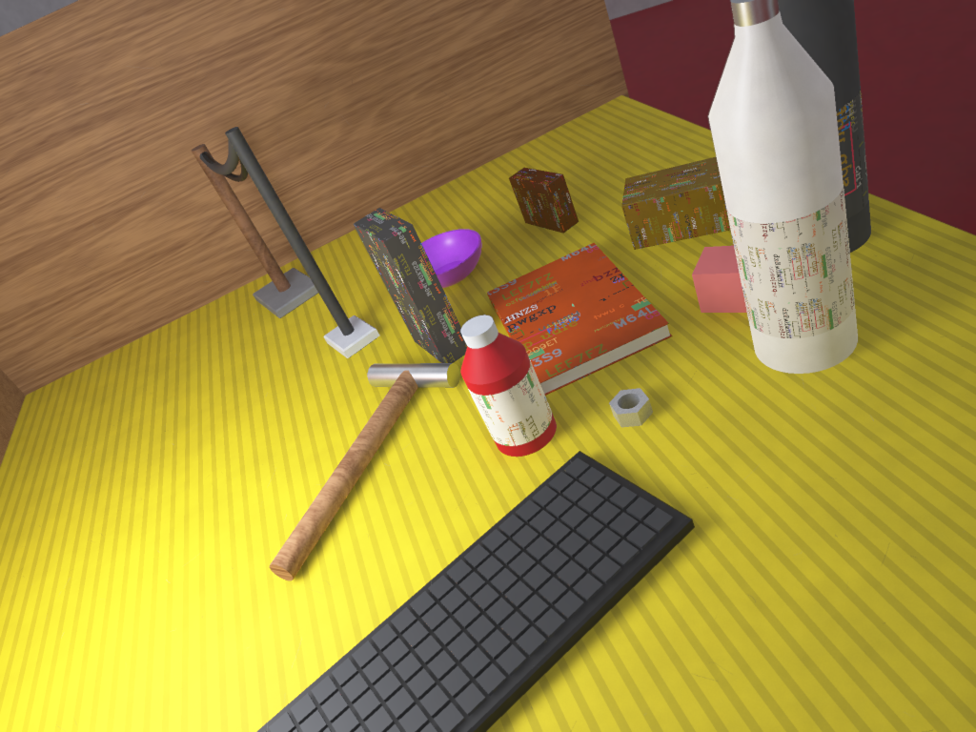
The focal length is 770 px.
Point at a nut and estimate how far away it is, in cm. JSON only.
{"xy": [634, 413], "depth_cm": 68.5}
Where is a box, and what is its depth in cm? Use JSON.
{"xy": [544, 199], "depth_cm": 100.5}
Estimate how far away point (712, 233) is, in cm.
89.1
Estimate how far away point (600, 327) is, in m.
0.800
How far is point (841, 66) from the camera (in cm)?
66.9
